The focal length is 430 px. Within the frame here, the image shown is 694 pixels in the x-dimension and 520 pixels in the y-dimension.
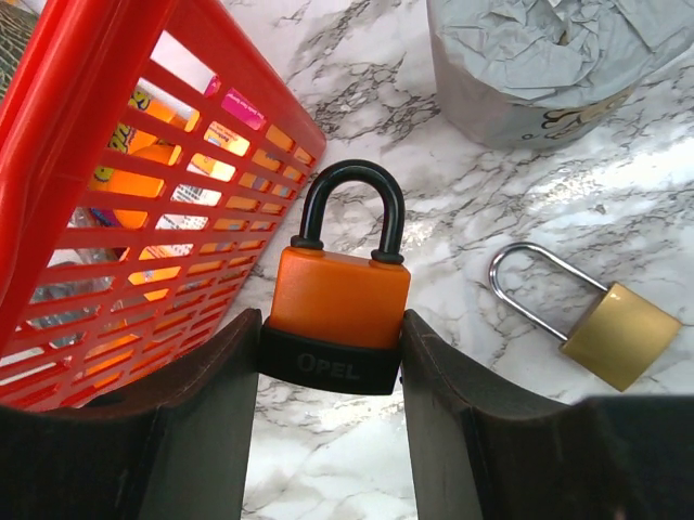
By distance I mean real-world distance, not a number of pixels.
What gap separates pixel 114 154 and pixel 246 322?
72 millimetres

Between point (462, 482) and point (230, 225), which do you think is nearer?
point (462, 482)

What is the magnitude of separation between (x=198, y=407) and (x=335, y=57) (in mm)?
309

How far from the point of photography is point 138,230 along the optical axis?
0.582 feet

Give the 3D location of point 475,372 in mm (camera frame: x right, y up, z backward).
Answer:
(27, -23, -89)

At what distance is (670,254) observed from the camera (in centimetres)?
26.7

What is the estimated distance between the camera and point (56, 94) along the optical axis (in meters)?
0.099

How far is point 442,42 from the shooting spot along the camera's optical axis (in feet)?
0.629

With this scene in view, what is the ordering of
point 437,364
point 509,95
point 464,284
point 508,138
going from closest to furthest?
point 437,364, point 509,95, point 508,138, point 464,284

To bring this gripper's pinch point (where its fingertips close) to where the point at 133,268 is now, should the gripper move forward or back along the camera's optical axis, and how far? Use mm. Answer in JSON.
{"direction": "forward", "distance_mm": 41}

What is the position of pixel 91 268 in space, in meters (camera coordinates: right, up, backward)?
(-0.102, -0.001, -0.166)

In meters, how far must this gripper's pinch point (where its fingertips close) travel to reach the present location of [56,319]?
0.116

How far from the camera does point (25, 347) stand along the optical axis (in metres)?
0.156

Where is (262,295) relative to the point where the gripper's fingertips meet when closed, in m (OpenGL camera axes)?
(-0.066, -0.006, -0.203)

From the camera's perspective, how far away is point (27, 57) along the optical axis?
0.096m

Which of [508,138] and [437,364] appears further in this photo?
[508,138]

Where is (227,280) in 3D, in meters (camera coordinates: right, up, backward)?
(-0.090, -0.011, -0.310)

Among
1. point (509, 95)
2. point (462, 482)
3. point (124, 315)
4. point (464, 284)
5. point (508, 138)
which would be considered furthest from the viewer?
point (464, 284)

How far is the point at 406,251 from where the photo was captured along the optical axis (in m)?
0.316

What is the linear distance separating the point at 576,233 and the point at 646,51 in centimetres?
13.4

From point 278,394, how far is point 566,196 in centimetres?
26.5

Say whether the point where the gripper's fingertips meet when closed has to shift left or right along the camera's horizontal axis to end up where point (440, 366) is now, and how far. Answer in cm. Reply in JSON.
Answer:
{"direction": "right", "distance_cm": 2.6}

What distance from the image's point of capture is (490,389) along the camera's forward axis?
0.079 meters

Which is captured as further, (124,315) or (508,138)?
(508,138)

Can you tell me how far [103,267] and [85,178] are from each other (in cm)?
6.1

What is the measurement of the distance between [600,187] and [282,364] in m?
0.250

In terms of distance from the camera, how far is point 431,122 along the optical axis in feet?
1.008
